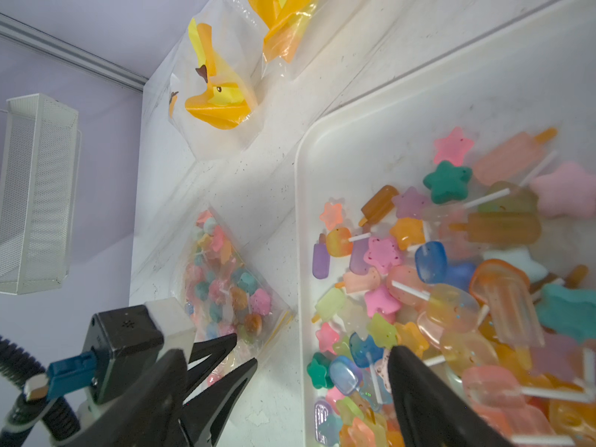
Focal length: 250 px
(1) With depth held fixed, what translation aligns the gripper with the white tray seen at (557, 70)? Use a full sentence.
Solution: For the TCP to aim directly at the white tray seen at (557, 70), the required in-plane correction is 13.3 centimetres to the right and 9.3 centimetres up.
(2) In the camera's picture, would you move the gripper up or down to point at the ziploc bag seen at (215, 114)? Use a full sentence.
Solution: To face the ziploc bag seen at (215, 114) head-on, the arm should shift in its camera frame up.
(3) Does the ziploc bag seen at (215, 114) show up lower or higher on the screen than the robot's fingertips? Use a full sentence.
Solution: The ziploc bag seen at (215, 114) is higher in the photo.
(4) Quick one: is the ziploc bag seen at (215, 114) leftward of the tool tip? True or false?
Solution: true
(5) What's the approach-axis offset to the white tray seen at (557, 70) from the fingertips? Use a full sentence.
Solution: The white tray seen at (557, 70) lies ahead of the gripper tips, along the gripper axis, by 7.8 centimetres.
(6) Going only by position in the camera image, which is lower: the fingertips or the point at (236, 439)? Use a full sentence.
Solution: In the camera image, the point at (236, 439) appears lower than the fingertips.
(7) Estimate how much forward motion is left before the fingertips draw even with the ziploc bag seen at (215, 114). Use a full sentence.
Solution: The axial distance from the jaws to the ziploc bag seen at (215, 114) is 24.4 centimetres.
